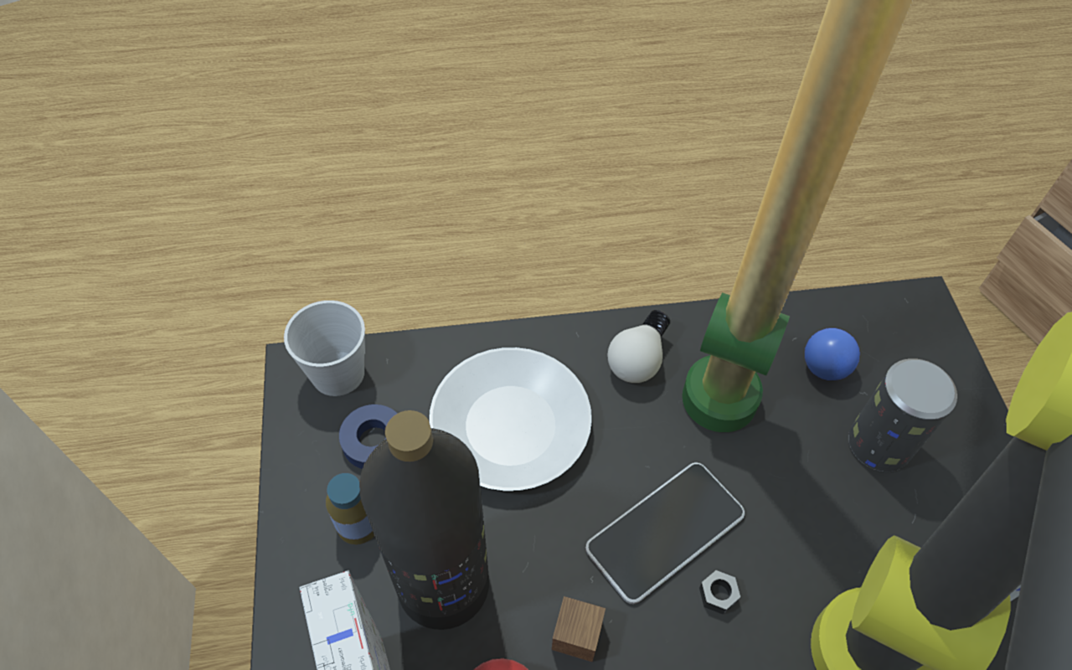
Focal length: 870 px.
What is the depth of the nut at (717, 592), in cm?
82.8
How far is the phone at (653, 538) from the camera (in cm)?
89.9
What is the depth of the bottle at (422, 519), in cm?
64.7
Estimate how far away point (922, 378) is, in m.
0.824
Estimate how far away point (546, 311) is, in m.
1.966
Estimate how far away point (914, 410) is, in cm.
80.5
